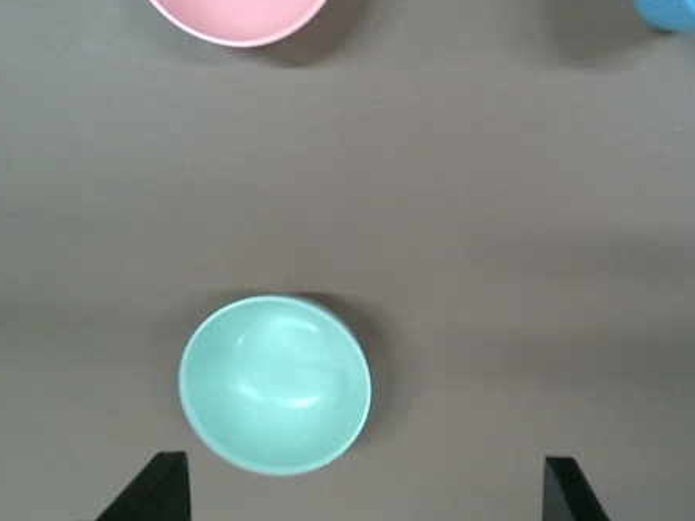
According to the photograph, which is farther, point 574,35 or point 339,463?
point 339,463

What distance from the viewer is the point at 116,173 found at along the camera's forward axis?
0.466m

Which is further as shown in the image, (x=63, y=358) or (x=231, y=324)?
(x=63, y=358)

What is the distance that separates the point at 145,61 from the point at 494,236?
0.280 meters

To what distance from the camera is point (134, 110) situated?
45.3 centimetres

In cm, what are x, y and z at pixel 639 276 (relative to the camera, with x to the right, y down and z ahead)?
(21.9, 1.3, 43.5)

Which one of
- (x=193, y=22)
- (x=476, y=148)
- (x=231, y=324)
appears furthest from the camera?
(x=231, y=324)

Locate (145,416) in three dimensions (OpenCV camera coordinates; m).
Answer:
(-0.163, 0.127, 0.515)

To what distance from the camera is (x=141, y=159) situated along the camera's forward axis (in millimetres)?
461

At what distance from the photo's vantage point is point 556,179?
42.6cm

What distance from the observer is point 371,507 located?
20.17 inches

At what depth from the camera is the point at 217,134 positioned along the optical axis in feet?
1.474

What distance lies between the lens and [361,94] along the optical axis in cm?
42.9

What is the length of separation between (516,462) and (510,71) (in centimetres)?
30.7

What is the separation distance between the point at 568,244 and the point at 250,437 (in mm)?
281

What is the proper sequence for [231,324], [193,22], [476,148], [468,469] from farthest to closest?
[468,469] → [231,324] → [476,148] → [193,22]

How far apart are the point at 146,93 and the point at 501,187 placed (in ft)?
0.866

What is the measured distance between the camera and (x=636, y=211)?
424 mm

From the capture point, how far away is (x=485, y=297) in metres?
0.454

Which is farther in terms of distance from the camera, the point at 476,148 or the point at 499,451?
the point at 499,451

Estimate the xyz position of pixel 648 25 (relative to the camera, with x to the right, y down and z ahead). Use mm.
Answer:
(206, -161, 393)

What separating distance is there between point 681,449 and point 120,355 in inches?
17.99

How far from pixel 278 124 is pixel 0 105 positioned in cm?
20.3
